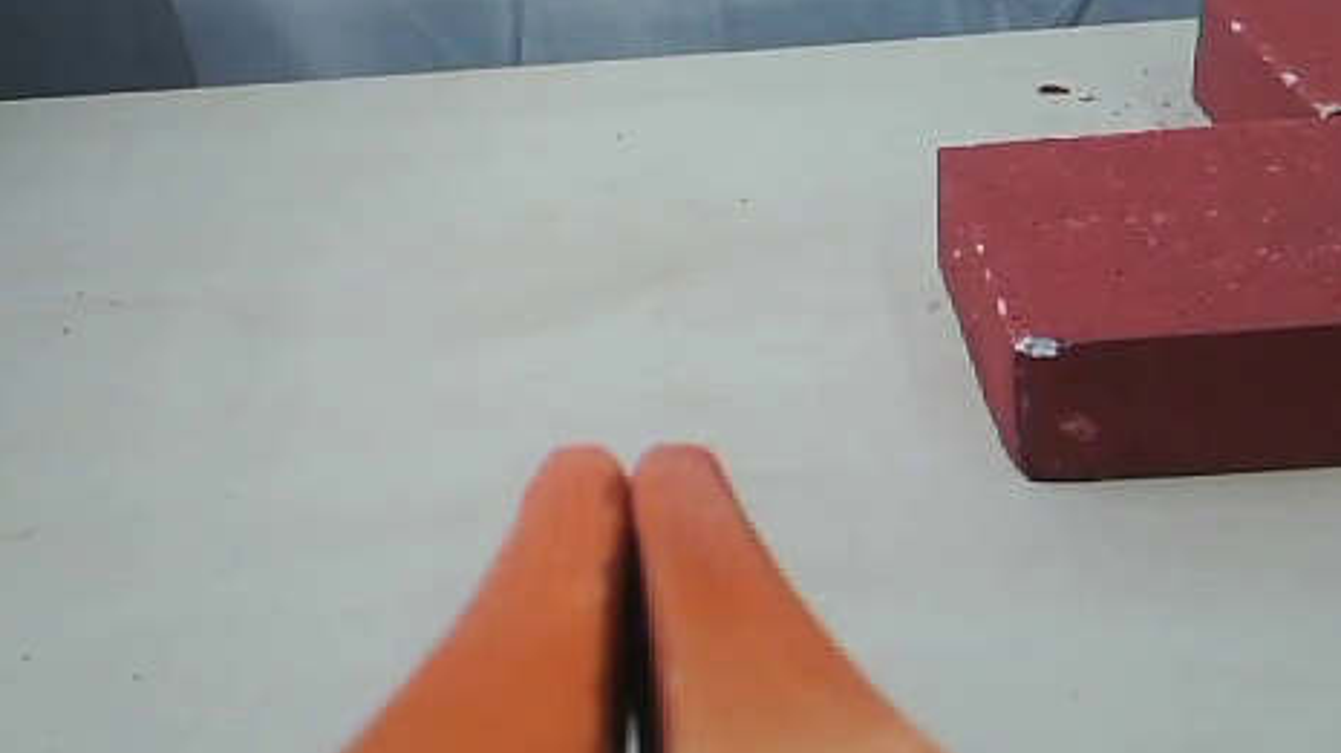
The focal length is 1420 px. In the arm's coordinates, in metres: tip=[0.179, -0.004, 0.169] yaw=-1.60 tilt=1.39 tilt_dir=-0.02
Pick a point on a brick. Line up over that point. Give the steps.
Brick: at (1255, 295)
Where the gripper would land: below the picture
Error right in the picture ≈ 0.167 m
Error up in the picture ≈ 0.233 m
Picture right, in the arm's axes = (cos(yaw), sin(yaw)) = (cos(-1.60), sin(-1.60)) = (-0.029, -1.000)
Picture up, in the arm's axes = (-sin(yaw), cos(yaw)) = (1.000, -0.029)
Move = error right · picture right + error up · picture up = 0.167 · (-0.029, -1.000) + 0.233 · (1.000, -0.029) = (0.228, -0.174) m
Goal = tip + move = (0.179, -0.004) + (0.228, -0.174) = (0.407, -0.178) m
Length of the move = √(0.228² + (-0.174)²) = 0.287 m
Lined up before the move (within 0.02 m)? 0.287 ≥ 0.02, so no
